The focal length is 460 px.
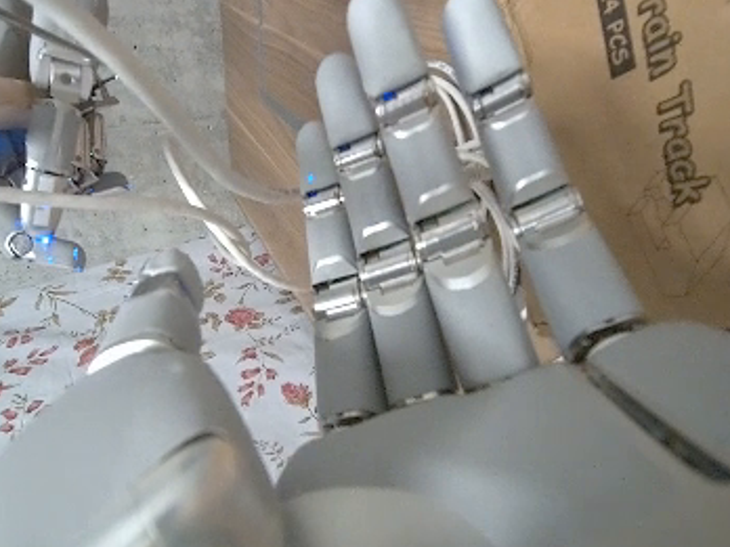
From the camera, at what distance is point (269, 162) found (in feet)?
2.486

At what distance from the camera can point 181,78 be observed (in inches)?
32.96

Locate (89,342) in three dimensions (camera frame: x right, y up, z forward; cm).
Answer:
(-39.5, -9.1, 63.3)

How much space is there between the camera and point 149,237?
872 millimetres

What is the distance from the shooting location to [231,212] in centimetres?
98.1

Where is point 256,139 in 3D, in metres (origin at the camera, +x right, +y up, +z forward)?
(-0.188, 0.210, 0.789)

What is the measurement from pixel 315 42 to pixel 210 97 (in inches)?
17.18

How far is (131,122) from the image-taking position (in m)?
0.822

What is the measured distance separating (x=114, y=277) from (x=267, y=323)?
0.293m

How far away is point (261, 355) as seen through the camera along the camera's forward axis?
64.6 centimetres

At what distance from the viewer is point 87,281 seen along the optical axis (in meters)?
0.748

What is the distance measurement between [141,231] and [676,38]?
88.9cm

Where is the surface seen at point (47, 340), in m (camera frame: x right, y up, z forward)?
(-0.454, -0.088, 0.628)

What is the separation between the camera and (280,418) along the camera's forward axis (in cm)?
56.1

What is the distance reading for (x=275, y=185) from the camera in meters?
0.743
